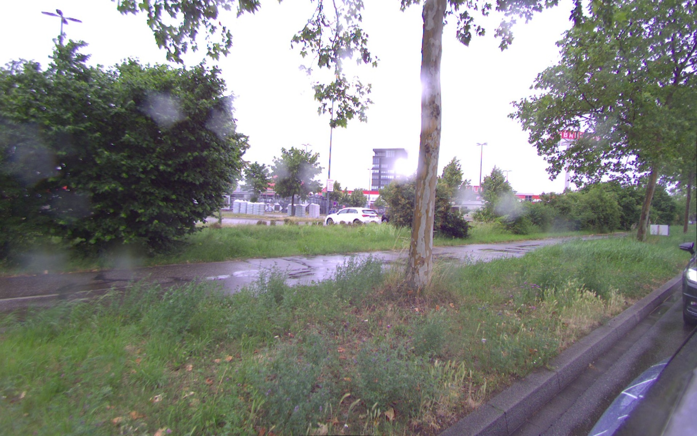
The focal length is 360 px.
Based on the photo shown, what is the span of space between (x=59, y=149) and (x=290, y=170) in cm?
2981

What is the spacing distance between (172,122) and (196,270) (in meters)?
3.15

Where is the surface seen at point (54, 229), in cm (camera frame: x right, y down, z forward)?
(-618, 32, 770)

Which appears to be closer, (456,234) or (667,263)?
(667,263)

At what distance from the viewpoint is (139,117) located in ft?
28.0

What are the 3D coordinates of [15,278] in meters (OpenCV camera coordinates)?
(-5.80, 1.10, 6.35)

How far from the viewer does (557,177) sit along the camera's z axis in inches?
694

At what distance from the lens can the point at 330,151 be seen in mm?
36814

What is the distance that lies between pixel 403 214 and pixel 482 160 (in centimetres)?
4520

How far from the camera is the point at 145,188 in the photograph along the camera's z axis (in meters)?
7.89

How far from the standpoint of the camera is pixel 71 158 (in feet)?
27.2

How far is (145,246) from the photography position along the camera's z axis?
8.32 metres

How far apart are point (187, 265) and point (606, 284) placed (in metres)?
8.58

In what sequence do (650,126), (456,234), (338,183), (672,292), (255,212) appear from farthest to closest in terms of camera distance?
(338,183) > (255,212) > (456,234) > (650,126) > (672,292)

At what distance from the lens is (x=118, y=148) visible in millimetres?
8704

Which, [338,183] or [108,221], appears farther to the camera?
[338,183]

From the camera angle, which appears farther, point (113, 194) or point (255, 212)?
point (255, 212)

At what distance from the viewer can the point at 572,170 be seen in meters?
15.6

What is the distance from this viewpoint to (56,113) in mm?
7208

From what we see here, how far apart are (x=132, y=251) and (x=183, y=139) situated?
2787mm

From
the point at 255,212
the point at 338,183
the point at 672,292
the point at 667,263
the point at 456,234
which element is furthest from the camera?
the point at 338,183

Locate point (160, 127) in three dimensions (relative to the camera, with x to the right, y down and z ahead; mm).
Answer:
(-4071, -1835, 7993)

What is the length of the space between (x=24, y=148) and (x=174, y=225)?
322cm
